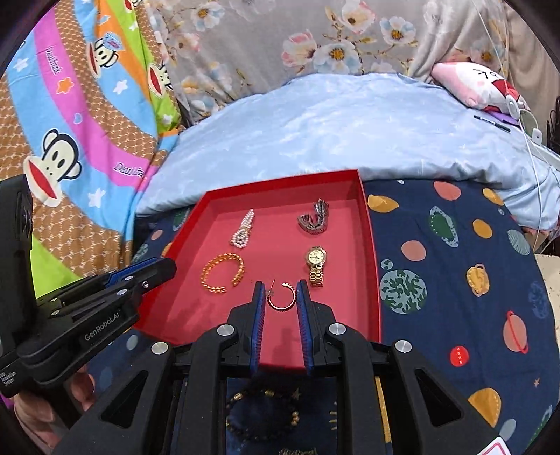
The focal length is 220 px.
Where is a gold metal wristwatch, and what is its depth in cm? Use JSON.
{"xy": [317, 266], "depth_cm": 22.6}
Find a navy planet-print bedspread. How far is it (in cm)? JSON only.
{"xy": [455, 280], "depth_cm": 16.9}
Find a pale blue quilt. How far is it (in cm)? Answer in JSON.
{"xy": [333, 133], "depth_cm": 41.1}
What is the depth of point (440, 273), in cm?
18.2
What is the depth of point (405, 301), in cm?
17.7
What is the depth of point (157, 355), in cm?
5.7
